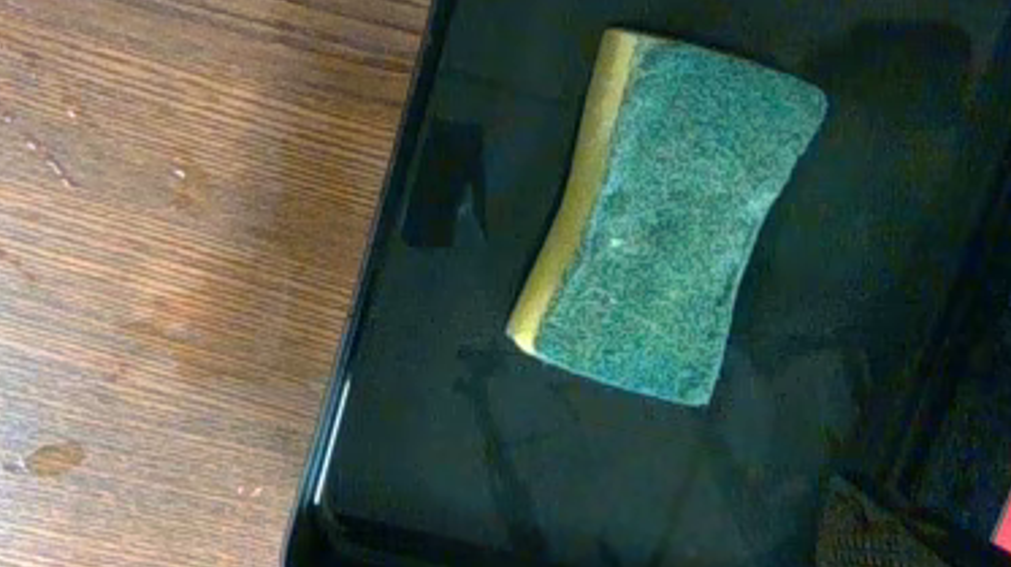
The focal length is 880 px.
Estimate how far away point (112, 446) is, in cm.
27.1
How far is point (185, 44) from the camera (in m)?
0.249
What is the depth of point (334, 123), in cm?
25.5
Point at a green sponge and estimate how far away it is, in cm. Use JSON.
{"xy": [700, 120], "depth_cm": 22.8}
